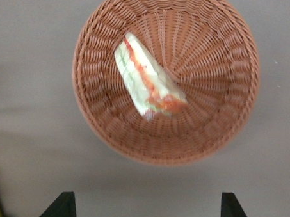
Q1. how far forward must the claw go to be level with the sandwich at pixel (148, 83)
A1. 18.7 cm

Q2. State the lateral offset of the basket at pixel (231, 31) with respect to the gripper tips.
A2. Right by 10.9 cm

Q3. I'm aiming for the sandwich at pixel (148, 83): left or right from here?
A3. Left

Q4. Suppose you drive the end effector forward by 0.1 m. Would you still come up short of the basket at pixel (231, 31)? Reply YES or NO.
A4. YES

